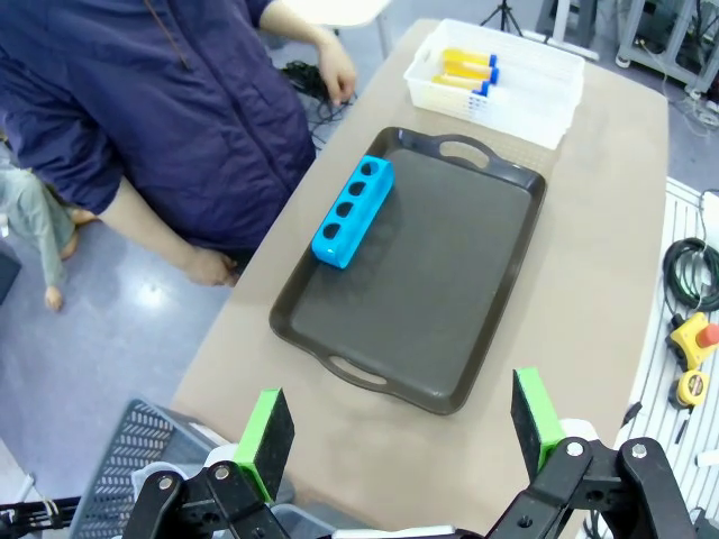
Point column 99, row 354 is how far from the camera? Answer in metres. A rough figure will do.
Around 1.63 metres.
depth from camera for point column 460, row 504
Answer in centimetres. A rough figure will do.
Around 45 centimetres.
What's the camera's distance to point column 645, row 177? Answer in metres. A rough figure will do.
Around 0.58 metres.
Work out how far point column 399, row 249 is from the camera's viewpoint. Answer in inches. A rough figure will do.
Around 23 inches.
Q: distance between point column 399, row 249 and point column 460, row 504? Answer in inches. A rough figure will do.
Around 14 inches.
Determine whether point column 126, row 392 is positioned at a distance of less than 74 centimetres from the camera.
No.
